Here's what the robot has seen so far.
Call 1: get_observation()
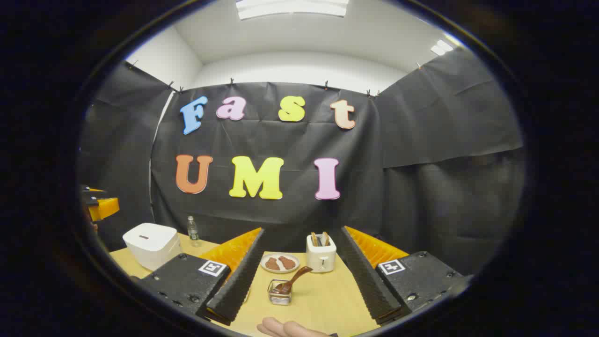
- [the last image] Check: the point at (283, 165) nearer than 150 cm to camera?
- Yes
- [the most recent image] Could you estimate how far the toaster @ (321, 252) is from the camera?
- About 54.5 cm
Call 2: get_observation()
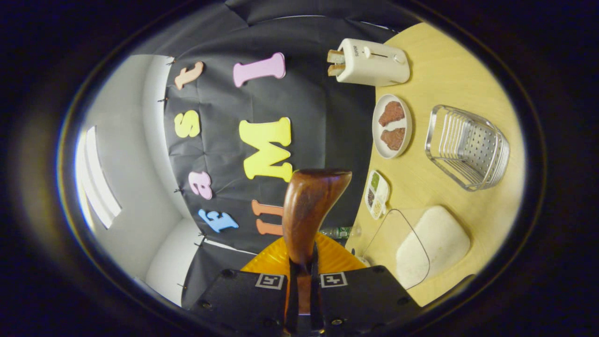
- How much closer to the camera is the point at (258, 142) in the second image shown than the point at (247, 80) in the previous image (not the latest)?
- 36.5 cm
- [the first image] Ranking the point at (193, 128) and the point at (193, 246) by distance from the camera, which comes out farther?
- The point at (193, 128)
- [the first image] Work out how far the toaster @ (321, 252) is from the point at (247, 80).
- About 158.9 cm
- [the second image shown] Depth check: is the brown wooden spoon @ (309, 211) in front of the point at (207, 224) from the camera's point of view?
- Yes
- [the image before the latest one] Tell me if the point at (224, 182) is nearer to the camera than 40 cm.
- No
